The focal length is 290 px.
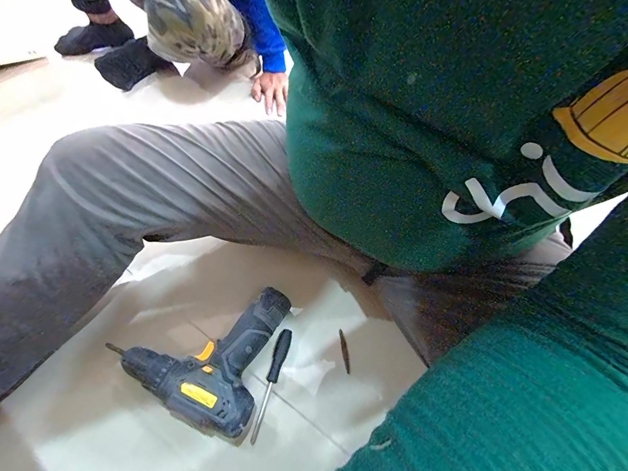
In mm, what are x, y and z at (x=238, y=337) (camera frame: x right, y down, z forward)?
(-103, 140, 403)

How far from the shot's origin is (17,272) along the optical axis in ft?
1.134

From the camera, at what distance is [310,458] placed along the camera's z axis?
357 millimetres

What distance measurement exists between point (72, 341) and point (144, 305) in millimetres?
106

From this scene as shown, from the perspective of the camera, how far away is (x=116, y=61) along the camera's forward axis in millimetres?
809

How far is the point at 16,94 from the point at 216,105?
0.520 meters

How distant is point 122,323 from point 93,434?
0.145m

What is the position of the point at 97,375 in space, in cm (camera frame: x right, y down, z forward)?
(-30.2, 19.5, 40.9)

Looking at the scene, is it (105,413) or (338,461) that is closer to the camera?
(338,461)

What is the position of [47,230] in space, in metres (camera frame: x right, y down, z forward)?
(-0.319, -0.006, 0.352)

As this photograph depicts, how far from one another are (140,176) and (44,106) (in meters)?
0.796

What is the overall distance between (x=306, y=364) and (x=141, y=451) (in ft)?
0.757

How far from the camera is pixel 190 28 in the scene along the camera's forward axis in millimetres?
561

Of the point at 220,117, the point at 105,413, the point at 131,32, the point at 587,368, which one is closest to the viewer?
the point at 587,368

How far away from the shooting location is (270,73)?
820 mm

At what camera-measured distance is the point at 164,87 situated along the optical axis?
88.2cm

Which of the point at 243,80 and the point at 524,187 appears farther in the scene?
the point at 243,80

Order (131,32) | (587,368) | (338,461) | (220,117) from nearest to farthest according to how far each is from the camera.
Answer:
(587,368) → (338,461) → (220,117) → (131,32)

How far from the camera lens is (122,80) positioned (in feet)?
2.741

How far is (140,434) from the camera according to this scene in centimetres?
38.4

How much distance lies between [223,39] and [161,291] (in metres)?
0.562

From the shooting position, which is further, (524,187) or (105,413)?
(105,413)

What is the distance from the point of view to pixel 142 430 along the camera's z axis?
387mm
